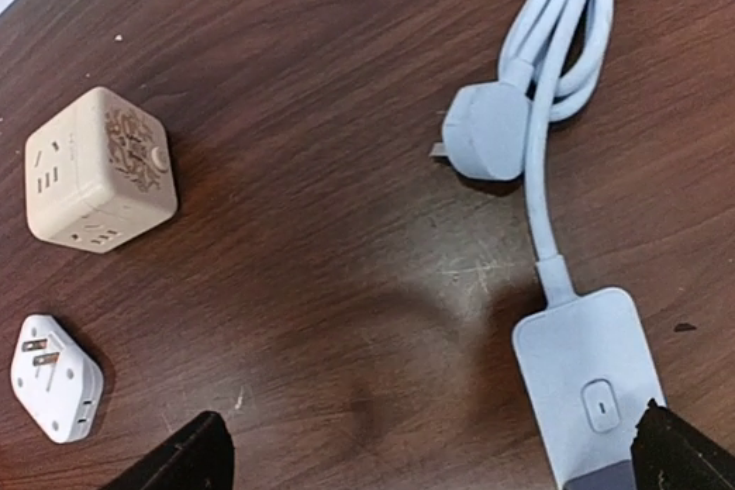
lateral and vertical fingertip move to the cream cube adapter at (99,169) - Left 0.135 m, up 0.030 m
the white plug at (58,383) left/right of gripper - Left
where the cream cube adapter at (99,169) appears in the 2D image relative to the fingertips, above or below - Above
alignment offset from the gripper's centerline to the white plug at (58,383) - Left 0.197 m, down 0.081 m
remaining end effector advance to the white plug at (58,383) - 0.067 m
